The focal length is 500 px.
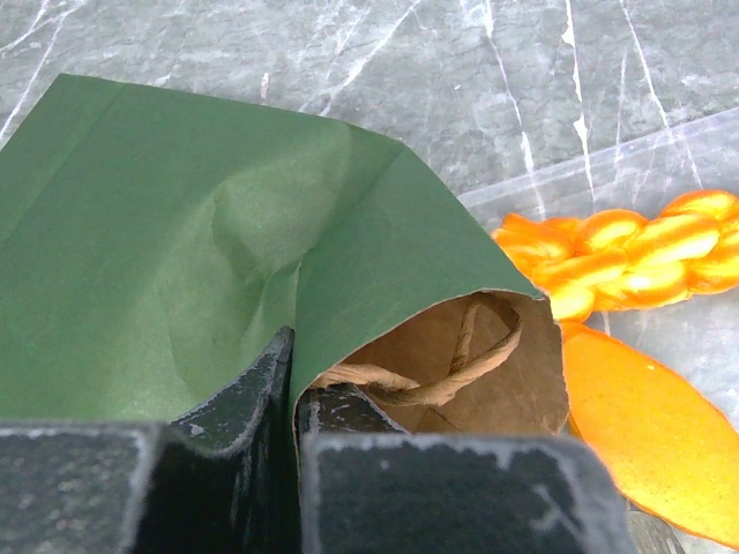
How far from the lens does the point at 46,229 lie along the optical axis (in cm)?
27.4

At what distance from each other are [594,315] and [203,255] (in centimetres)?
24.2

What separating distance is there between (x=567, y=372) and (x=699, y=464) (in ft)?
0.236

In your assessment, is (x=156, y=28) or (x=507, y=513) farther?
(x=156, y=28)

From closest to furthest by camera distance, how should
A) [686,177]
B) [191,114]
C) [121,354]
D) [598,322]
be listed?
[121,354], [191,114], [598,322], [686,177]

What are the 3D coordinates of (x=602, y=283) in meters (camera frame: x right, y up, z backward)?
(0.134, -0.004, -0.303)

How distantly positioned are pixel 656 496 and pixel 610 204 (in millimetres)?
181

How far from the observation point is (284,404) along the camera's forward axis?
0.314ft

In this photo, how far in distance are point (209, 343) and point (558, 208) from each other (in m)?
0.242

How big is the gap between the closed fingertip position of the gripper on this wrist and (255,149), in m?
0.145

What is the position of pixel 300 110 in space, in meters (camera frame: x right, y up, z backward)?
(-0.050, 0.119, -0.353)

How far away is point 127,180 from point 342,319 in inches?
8.54

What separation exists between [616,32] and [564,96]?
2.65 inches

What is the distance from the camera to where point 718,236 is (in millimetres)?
309

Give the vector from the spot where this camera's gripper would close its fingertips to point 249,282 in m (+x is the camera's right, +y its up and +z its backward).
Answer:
(-0.040, 0.016, -0.102)

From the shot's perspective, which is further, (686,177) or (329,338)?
(686,177)

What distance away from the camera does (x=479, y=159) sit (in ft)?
1.150

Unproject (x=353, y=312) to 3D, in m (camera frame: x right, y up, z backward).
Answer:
(-0.004, -0.008, -0.119)

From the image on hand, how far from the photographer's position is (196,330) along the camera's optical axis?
0.786ft

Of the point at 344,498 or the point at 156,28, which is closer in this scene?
the point at 344,498

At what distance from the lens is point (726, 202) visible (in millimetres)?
319

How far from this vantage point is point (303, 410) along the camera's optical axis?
88 mm

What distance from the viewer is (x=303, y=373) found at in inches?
4.19

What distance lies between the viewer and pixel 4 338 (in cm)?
24.5

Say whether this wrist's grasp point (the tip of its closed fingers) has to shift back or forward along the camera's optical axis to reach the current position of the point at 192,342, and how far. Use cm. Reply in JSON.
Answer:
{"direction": "forward", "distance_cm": 9.0}

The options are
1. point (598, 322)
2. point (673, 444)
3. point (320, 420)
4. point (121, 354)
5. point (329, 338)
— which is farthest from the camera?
point (598, 322)

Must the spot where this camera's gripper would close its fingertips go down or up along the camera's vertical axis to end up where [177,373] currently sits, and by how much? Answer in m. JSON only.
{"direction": "down", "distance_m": 0.029}
